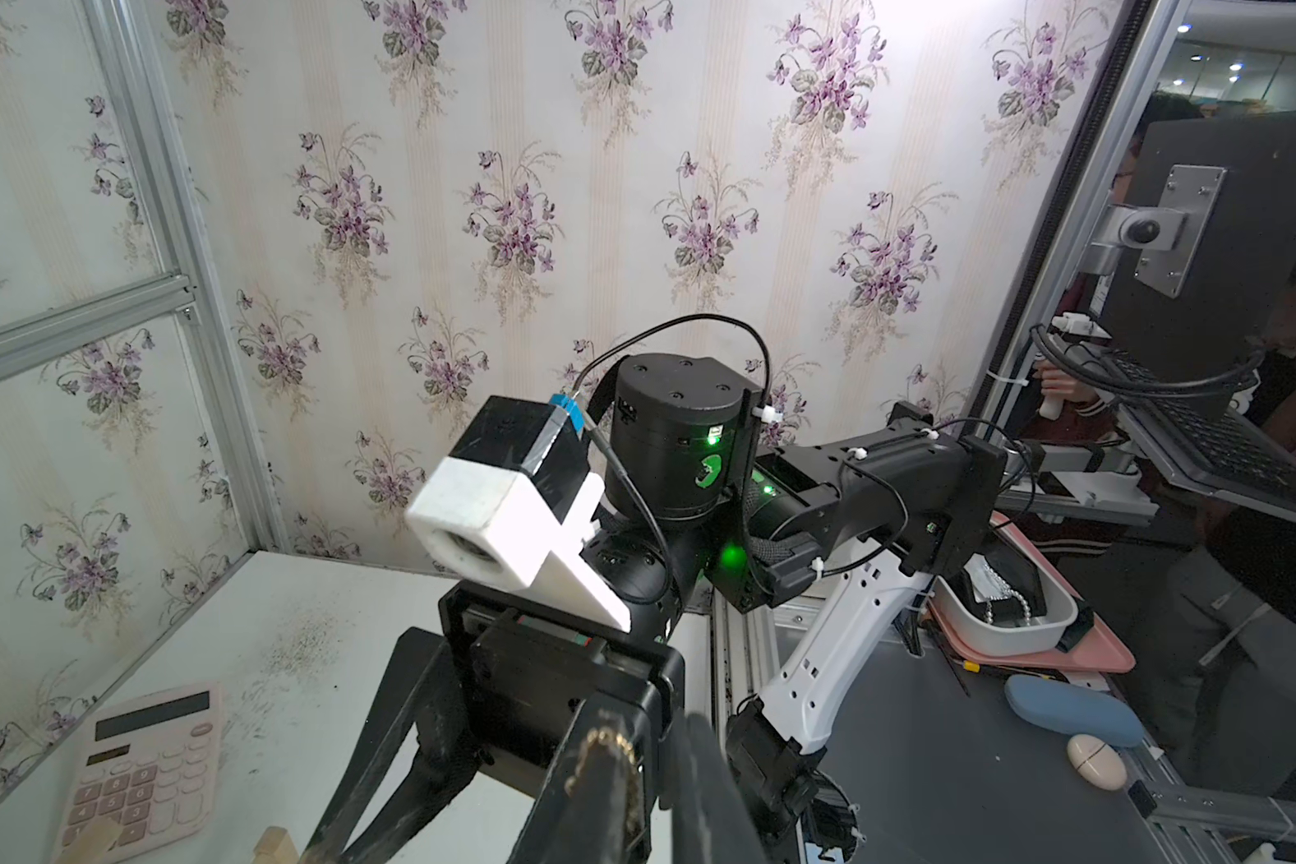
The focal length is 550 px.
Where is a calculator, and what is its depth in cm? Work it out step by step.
Pixel: (149, 744)
Endpoints: (78, 757), (213, 788)
Span in pixels = √((213 - 78)² + (788 - 757)²) = 139 px
Real span ≈ 14.1 cm
Distance = focal length × real span / span in pixels = 550 × 14.1 / 139 = 55.8 cm
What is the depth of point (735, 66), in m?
0.585
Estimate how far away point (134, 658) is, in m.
0.711
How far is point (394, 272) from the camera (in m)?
0.712
